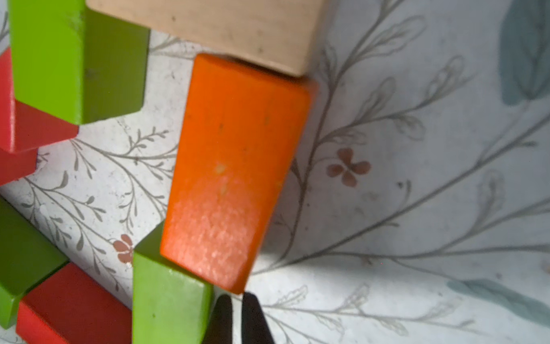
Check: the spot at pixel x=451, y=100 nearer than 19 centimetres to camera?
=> Yes.
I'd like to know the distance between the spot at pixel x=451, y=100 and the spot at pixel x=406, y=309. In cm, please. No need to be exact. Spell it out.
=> Seven centimetres.
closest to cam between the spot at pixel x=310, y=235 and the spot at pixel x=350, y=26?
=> The spot at pixel x=350, y=26.
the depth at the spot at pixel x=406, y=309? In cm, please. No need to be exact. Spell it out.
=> Ten centimetres.
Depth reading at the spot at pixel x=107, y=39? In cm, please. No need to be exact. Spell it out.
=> Seven centimetres.
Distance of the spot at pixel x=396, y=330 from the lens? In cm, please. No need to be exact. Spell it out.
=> Eleven centimetres.
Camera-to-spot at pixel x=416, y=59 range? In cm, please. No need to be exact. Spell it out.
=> Eight centimetres.
